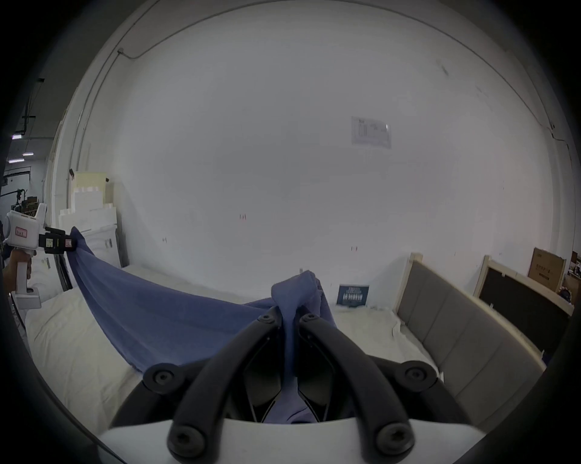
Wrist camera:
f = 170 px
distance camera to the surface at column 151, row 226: 1030 millimeters
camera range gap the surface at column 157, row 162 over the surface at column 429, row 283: 391 millimeters
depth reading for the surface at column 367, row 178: 784 millimeters
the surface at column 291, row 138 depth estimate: 804 millimeters
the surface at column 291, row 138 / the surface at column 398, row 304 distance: 1063 millimeters
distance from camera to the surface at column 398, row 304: 780 millimeters
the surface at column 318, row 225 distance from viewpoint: 857 millimeters
